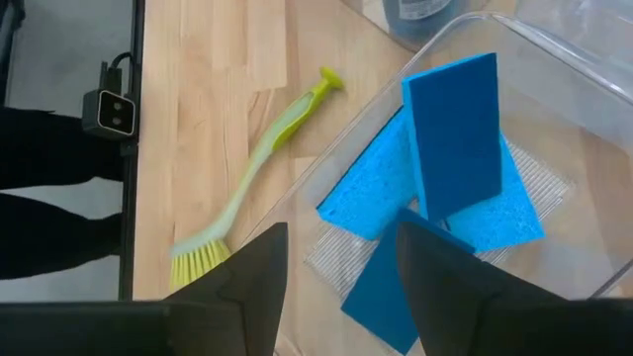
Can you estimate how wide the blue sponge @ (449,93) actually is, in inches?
2.4 inches
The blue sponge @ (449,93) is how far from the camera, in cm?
20.1 centimeters
